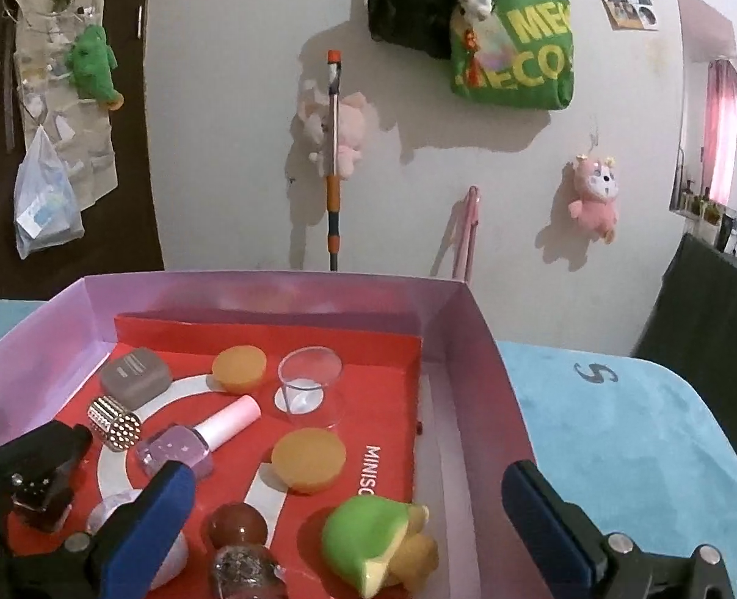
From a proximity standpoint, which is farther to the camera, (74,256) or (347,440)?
(74,256)

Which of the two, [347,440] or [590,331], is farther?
[590,331]

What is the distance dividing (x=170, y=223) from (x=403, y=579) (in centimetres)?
135.6

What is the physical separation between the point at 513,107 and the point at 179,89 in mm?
1001

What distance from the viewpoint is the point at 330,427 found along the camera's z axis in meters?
0.211

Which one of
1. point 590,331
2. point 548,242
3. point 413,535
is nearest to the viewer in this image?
point 413,535

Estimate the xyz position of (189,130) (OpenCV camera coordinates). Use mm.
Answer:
(-565, -574, 1040)

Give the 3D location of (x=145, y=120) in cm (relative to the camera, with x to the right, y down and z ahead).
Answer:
(-74.1, -65.2, 102.1)

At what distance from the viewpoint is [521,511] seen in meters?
0.087

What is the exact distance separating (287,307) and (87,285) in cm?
18.2

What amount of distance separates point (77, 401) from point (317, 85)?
101.7 cm

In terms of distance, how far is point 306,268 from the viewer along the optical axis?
47.71 inches

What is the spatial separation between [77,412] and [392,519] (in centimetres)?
23.3

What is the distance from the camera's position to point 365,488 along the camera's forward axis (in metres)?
0.173

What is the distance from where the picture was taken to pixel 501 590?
0.344 feet

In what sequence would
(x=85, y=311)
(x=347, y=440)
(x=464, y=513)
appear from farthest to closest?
(x=85, y=311), (x=347, y=440), (x=464, y=513)

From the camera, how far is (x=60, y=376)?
221mm

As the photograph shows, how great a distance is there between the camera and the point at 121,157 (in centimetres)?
94.2

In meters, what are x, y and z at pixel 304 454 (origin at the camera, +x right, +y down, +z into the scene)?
(-0.032, 0.077, 0.173)

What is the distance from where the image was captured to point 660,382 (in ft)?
0.870

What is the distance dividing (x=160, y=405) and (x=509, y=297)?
1115mm

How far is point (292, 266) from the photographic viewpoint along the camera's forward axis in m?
1.215

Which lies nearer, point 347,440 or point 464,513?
point 464,513
